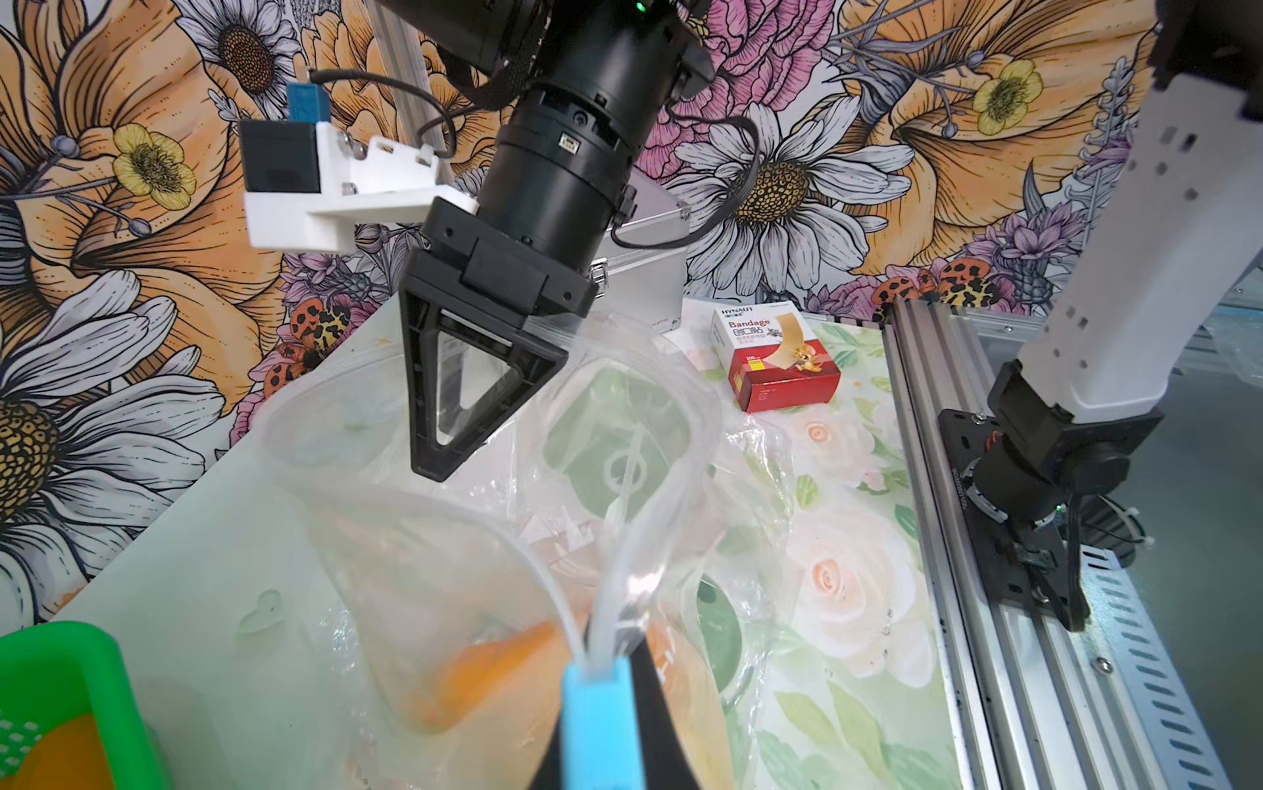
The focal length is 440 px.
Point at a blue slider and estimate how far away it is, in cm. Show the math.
Location: (602, 763)
Edge pixels: (561, 728), (637, 722)
Size in pixels = √((637 - 561)² + (728 - 722)²) = 76 px
Real size ≈ 1.1 cm
Depth = focal length · real size / size in pixels = 440 · 1.1 / 76 = 6.4 cm
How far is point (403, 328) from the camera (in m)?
0.173
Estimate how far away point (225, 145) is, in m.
0.442
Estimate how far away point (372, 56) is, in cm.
59.4
